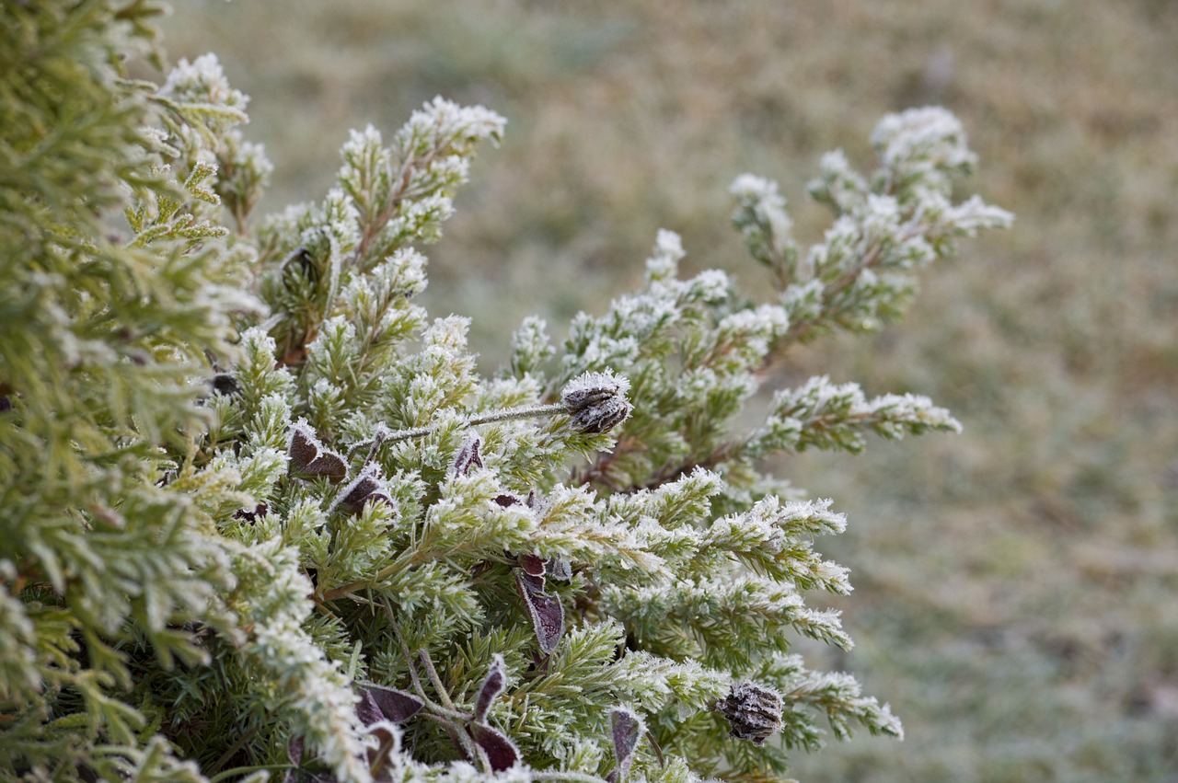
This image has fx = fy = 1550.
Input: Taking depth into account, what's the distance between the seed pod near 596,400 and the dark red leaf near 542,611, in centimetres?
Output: 5.1 cm
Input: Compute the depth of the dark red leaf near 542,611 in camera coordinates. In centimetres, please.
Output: 36.5 cm
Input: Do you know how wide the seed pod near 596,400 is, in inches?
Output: 0.6 in
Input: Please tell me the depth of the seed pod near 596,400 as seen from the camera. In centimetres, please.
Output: 36.7 cm
